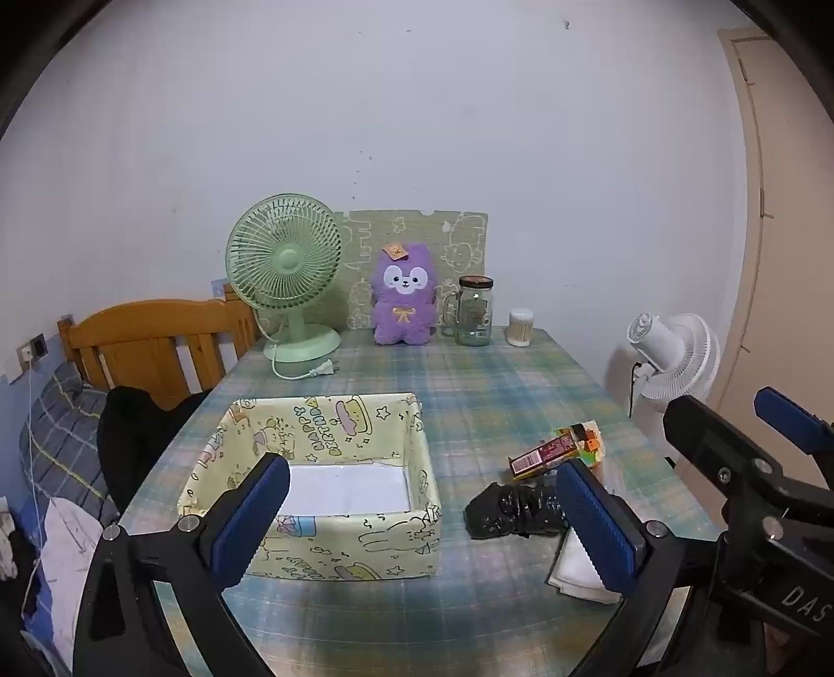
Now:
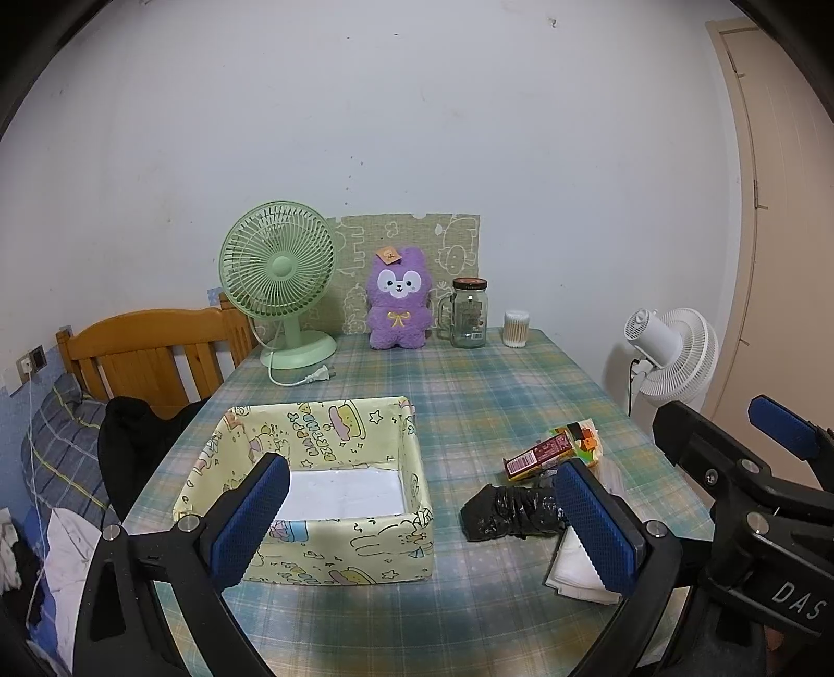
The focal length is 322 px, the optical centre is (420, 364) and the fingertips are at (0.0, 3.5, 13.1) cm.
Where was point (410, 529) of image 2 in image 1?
[419, 526]
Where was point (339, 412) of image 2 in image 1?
[346, 407]
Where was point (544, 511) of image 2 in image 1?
[548, 510]
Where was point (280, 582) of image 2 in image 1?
[284, 577]
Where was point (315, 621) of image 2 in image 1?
[318, 616]
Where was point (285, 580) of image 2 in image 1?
[289, 575]
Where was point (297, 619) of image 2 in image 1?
[301, 614]
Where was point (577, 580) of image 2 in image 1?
[579, 579]
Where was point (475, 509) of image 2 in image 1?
[480, 506]
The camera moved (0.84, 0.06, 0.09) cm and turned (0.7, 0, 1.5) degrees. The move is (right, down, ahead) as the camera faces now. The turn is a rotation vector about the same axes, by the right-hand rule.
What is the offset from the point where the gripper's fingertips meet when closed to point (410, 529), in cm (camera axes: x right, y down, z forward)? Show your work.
Match in image 1: (419, 526)
Lens distortion: too large to triangulate
Estimated depth ≈ 18.9 cm
Right of the camera ≈ -0.6 cm
Down from the camera ≈ 10.8 cm
Offset = (right, down, depth) - fingertips = (-0.6, 10.8, 18.9) - (0.0, 3.5, 13.1) = (-0.6, 7.3, 5.8) cm
Would the fingertips close on that exact spot? no
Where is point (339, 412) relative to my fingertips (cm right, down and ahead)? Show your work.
Match in image 1: (346, 407)
Lens distortion: small
Without the rotation = (346, 407) rotated by (-0.7, 0, -1.5) degrees = (347, 413)
Disparity in x = 347 - 339 = 8 px, too small to triangulate
Estimated depth ≈ 31.5 cm
Right of the camera ≈ -8.1 cm
Down from the camera ≈ 4.8 cm
Offset = (right, down, depth) - fingertips = (-8.1, 4.8, 31.5) - (0.0, 3.5, 13.1) = (-8.1, 1.3, 18.4) cm
Would the fingertips close on that exact spot? no
